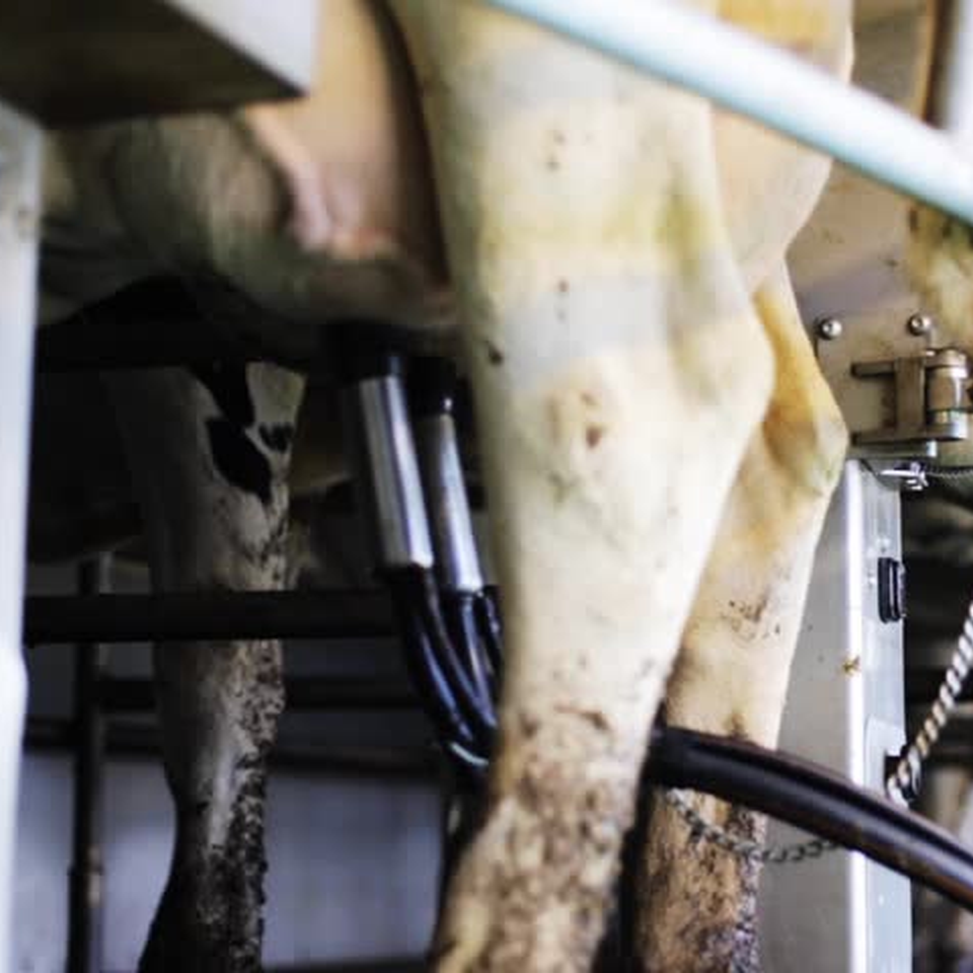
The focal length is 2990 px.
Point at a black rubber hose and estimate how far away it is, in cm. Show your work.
Pixel: (430, 667)
Edge pixels: (396, 570), (467, 761)
Size in the image = sqrt((467 - 396)^2 + (761 - 570)^2) = 204 px
Actual size: about 15.8 cm
Depth = focal length * actual size / size in the image = 2990 * 15.8 / 204 = 231.6 cm
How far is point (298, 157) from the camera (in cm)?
216.4
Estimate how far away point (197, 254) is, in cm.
224.1
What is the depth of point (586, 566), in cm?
221.5
